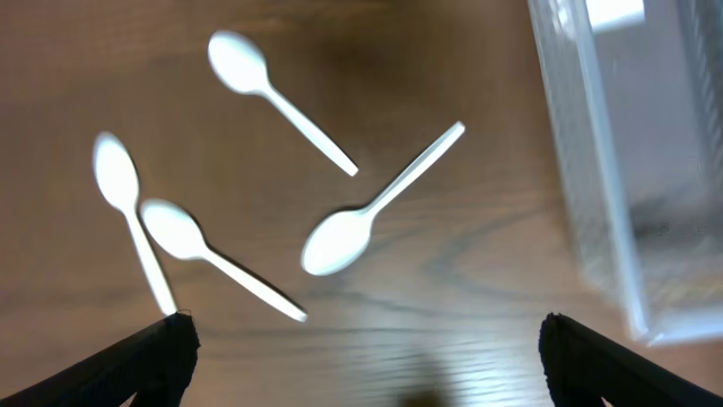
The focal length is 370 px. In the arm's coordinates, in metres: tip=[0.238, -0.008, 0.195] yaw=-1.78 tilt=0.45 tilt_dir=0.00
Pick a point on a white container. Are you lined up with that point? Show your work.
White container: pixel (634, 78)
Going straight down, the gripper lands at: (389, 240)
Error right in the picture ≈ 0.184 m
Error up in the picture ≈ 0.126 m
Picture right, in the arm's axes = (cos(yaw), sin(yaw)) = (cos(-1.78), sin(-1.78)) = (-0.208, -0.978)
Picture up, in the arm's axes = (-sin(yaw), cos(yaw)) = (0.978, -0.208)
Move = error right × picture right + error up × picture up = 0.184 × (-0.208, -0.978) + 0.126 × (0.978, -0.208) = (0.085, -0.206) m
New position = tip + move = (0.238, -0.008) + (0.085, -0.206) = (0.323, -0.214) m
Length of the move = √(0.085² + (-0.206)²) = 0.223 m
Lined up (within 0.02 m)? 0.223 ≥ 0.02, so no
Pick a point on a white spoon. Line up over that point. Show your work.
White spoon: pixel (174, 231)
Going straight down, the gripper lands at: (389, 240)
Error right in the picture ≈ -0.189 m
Error up in the picture ≈ 0.004 m
Picture right, in the arm's axes = (cos(yaw), sin(yaw)) = (cos(-1.78), sin(-1.78)) = (-0.208, -0.978)
Picture up, in the arm's axes = (-sin(yaw), cos(yaw)) = (0.978, -0.208)
Move = error right × picture right + error up × picture up = -0.189 × (-0.208, -0.978) + 0.004 × (0.978, -0.208) = (0.043, 0.184) m
New position = tip + move = (0.238, -0.008) + (0.043, 0.184) = (0.281, 0.176) m
Length of the move = √(0.043² + 0.184²) = 0.189 m
Lined up before moving (within 0.02 m)? 0.189 ≥ 0.02, so no
